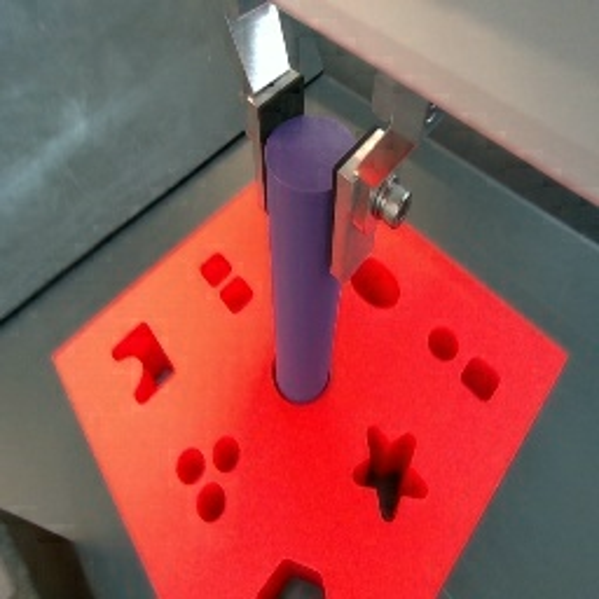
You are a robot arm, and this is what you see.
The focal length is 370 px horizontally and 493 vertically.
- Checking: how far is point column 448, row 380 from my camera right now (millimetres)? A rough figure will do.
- 209 millimeters
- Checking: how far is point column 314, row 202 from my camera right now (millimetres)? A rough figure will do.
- 115 millimeters
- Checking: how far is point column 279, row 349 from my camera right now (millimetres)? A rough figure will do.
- 184 millimeters
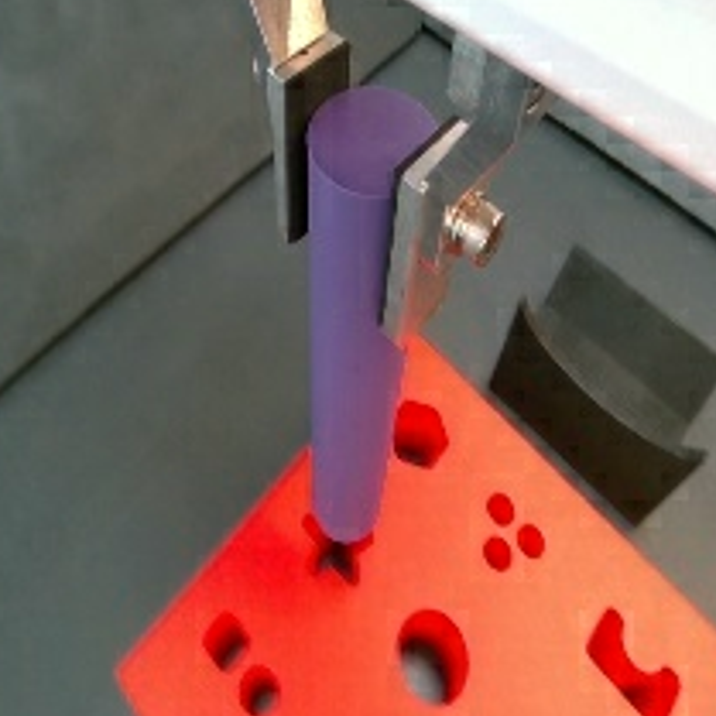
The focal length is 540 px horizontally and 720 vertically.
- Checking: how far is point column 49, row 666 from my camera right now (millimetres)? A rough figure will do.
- 294 millimeters
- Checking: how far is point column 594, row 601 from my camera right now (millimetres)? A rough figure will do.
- 284 millimeters
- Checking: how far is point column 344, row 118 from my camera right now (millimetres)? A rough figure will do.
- 133 millimeters
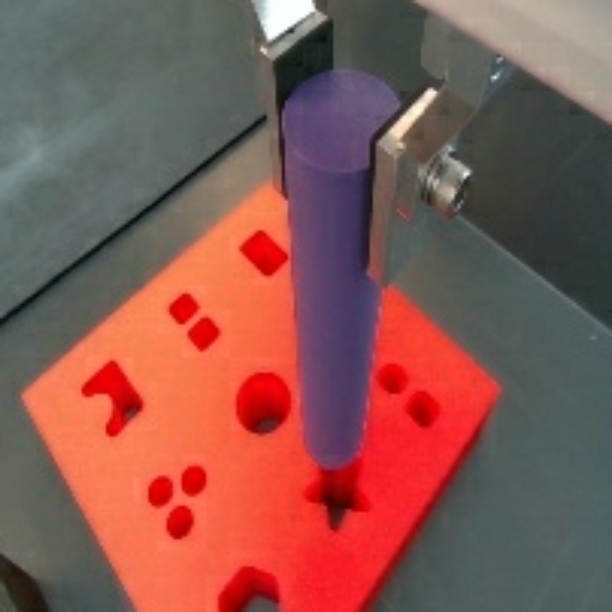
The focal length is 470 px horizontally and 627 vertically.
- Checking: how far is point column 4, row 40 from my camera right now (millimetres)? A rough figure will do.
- 414 millimeters
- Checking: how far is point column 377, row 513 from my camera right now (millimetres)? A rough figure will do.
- 270 millimeters
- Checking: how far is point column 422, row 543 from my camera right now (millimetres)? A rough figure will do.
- 309 millimeters
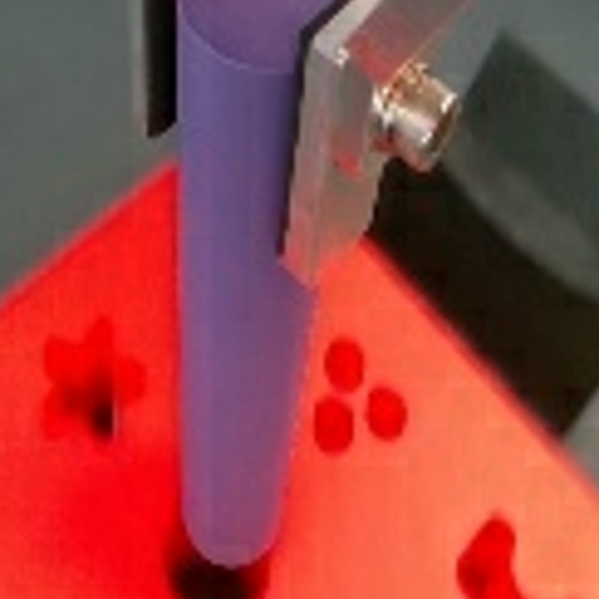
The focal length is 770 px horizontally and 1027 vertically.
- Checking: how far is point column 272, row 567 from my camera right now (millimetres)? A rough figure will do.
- 248 millimeters
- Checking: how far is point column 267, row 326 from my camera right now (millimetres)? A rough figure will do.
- 161 millimeters
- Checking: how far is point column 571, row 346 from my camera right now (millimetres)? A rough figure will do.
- 318 millimeters
